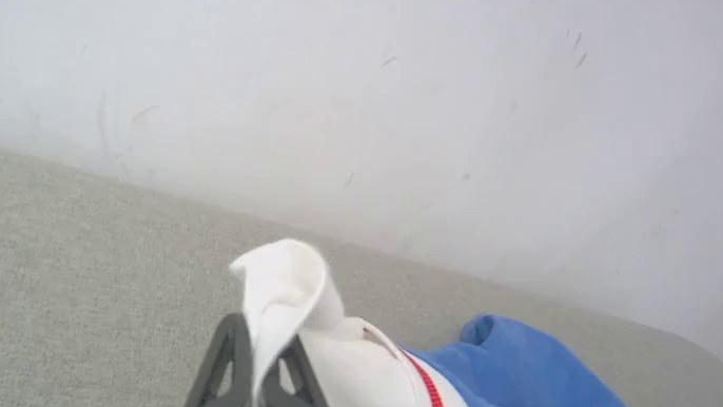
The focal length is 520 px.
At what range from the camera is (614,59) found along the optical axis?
574mm

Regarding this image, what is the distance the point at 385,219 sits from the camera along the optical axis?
2.120 feet

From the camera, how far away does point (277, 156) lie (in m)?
0.558

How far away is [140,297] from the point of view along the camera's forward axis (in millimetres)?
291

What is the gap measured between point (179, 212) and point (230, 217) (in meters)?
0.043

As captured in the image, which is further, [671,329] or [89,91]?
[671,329]

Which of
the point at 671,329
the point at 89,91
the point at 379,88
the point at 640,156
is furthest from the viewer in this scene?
the point at 671,329

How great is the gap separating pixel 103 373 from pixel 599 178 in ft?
1.976

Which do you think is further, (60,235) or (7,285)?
(60,235)

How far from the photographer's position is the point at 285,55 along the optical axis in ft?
1.623

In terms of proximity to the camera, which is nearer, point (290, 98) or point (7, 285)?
point (7, 285)

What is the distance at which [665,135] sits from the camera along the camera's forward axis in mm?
648

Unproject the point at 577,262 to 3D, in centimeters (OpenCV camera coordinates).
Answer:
(28.8, 8.2, 76.3)

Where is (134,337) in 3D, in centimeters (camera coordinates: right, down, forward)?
(-12.3, 7.3, 26.5)

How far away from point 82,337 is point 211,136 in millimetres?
310

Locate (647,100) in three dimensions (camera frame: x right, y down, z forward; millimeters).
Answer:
(297, -106, 615)

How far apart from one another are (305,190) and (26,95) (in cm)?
29.6

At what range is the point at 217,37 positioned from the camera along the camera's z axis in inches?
18.51

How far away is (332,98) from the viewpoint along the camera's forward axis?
0.532 meters

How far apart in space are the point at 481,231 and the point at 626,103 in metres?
0.206

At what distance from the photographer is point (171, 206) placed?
0.398m

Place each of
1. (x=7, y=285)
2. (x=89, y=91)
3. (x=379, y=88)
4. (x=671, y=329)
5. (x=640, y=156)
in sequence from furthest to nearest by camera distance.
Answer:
(x=671, y=329) > (x=640, y=156) > (x=379, y=88) > (x=89, y=91) > (x=7, y=285)

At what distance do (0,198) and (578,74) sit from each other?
534mm
